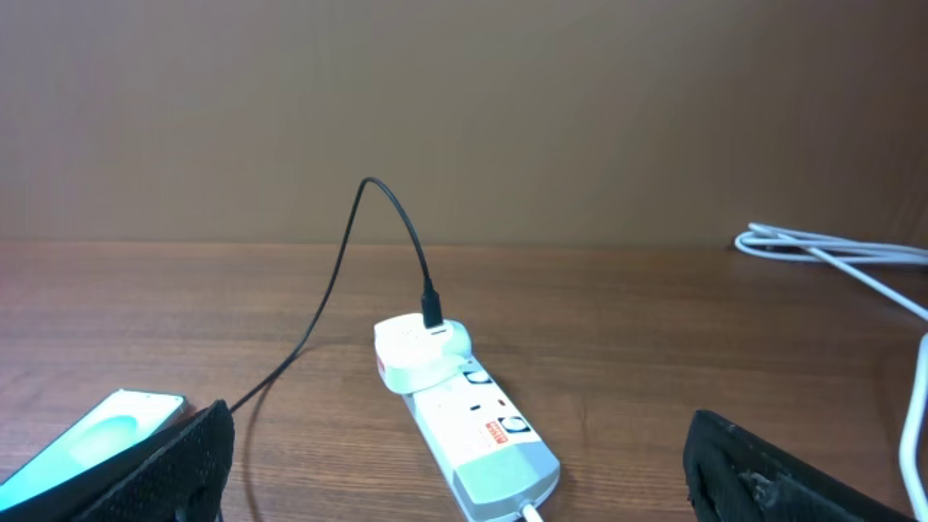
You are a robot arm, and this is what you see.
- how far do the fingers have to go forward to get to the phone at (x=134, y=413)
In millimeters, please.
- 197 millimeters.
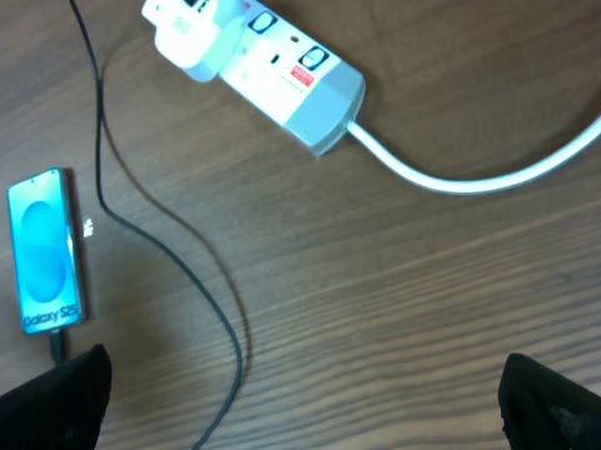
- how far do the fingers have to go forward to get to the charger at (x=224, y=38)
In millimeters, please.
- 254 millimeters.
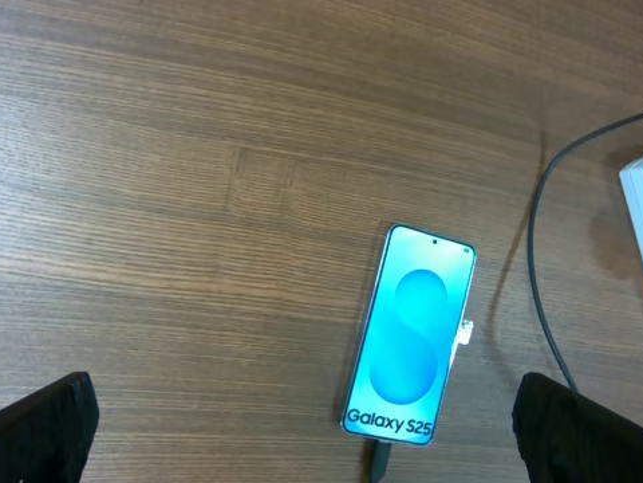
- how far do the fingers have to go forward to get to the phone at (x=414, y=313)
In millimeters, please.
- 179 millimeters.
